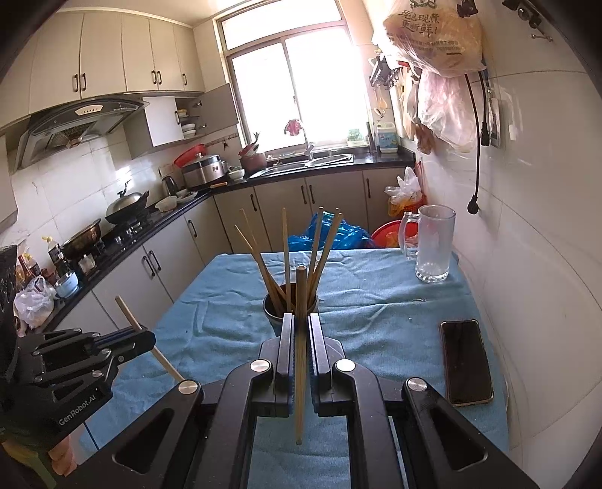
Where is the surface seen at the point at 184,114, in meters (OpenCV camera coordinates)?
(-1.023, -1.335, 1.633)

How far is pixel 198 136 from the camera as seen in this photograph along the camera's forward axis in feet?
5.970

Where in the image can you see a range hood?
[75,124]

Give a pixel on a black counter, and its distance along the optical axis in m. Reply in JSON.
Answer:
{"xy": [338, 165], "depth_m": 1.340}

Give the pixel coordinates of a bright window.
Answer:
[297, 94]

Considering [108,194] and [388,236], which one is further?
[108,194]

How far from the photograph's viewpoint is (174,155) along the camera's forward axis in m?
1.822

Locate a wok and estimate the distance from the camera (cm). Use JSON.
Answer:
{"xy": [125, 205], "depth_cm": 107.5}

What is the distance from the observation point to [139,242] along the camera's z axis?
100.3cm

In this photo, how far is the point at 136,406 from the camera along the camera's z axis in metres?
0.286

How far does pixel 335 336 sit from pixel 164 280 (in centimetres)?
114.4

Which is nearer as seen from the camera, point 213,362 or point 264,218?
point 213,362

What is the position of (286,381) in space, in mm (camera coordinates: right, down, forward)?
(-3, 42, 71)

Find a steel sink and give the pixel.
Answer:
(320, 161)

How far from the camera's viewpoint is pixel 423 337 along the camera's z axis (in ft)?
1.091

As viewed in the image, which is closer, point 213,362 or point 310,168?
point 213,362

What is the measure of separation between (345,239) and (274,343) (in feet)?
2.343

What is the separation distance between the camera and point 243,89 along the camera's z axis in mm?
1691

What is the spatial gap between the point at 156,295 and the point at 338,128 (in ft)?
6.066

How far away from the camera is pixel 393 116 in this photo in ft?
4.468

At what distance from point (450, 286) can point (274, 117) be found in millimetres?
2003

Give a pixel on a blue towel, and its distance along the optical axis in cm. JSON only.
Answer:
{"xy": [376, 301], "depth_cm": 43.3}

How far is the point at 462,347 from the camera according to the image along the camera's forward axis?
0.281 metres
